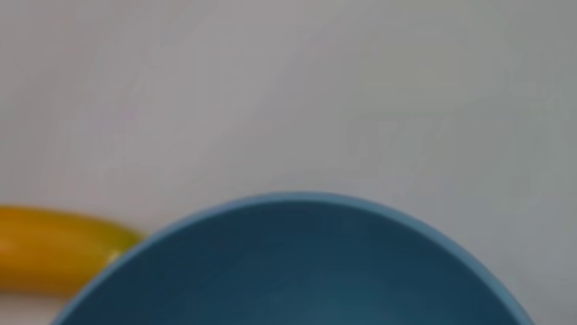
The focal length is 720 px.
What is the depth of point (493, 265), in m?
0.324
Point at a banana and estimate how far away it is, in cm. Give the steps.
Location: (55, 247)
Edge pixels: (65, 296), (73, 214)
Apparent span = √((73 - 65)² + (296 - 214)²) = 82 px
Physical span ≈ 3.7 cm
Depth = focal length · physical span / apparent span = 720 · 3.7 / 82 = 32.5 cm
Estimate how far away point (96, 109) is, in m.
0.436
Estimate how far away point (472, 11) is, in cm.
45.6
